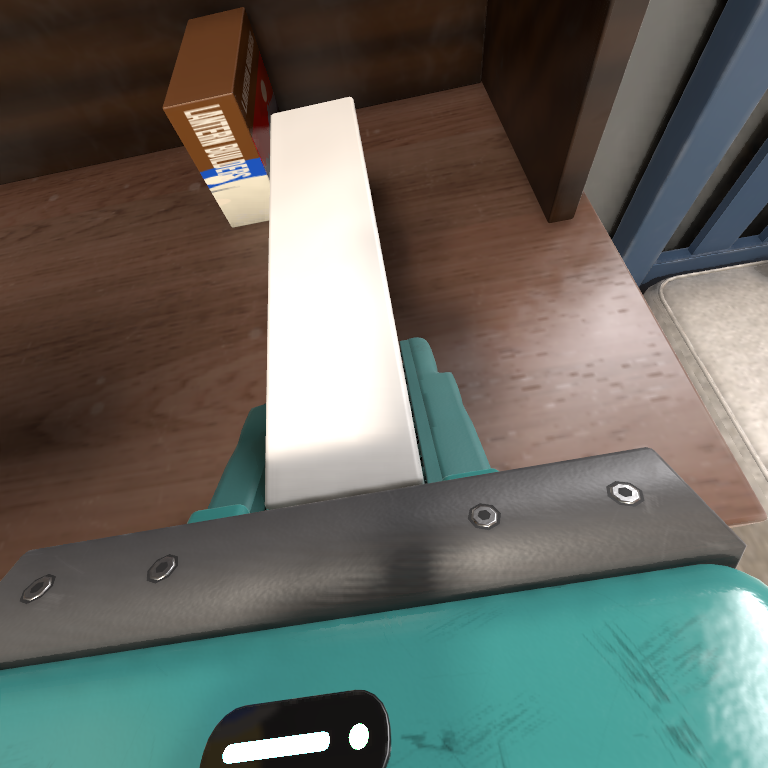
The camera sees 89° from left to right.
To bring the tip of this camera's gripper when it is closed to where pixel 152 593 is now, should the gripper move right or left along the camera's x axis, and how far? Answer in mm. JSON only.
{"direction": "left", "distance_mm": 24}

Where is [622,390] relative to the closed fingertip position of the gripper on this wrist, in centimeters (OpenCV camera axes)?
(15.2, 0.9, 7.9)

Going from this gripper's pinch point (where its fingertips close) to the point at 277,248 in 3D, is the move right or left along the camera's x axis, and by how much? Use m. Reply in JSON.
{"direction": "left", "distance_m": 0.023}

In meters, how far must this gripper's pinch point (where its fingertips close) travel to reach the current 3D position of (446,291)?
0.156

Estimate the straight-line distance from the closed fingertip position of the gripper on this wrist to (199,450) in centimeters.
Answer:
15.4

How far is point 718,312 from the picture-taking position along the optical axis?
0.567 m

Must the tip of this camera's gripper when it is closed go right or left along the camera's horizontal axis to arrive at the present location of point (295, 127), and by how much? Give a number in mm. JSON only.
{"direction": "left", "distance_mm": 24}

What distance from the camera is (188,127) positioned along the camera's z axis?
274 millimetres

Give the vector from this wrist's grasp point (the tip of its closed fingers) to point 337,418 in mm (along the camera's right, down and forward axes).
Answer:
(-1, 13, -62)

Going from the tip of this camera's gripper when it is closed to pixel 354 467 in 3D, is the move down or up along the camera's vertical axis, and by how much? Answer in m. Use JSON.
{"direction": "down", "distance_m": 0.023}

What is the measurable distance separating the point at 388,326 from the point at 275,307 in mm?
33

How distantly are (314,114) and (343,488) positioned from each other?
0.490 ft

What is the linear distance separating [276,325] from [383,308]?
0.030m

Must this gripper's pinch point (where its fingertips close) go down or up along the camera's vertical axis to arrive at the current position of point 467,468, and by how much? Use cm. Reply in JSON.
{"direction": "down", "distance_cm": 2.3}

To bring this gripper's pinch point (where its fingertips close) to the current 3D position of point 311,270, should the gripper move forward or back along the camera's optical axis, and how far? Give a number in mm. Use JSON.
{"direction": "back", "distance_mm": 38}

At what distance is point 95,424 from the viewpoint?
0.888ft

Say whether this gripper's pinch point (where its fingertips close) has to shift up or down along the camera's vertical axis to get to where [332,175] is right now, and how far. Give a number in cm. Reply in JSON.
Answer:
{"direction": "up", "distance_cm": 6.7}

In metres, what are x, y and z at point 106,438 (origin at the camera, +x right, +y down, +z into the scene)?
(-0.188, 0.037, 0.264)

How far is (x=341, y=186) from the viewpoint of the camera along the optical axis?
0.131m

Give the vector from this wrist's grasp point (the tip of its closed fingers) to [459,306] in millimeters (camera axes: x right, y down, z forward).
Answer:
(64, -50, 124)
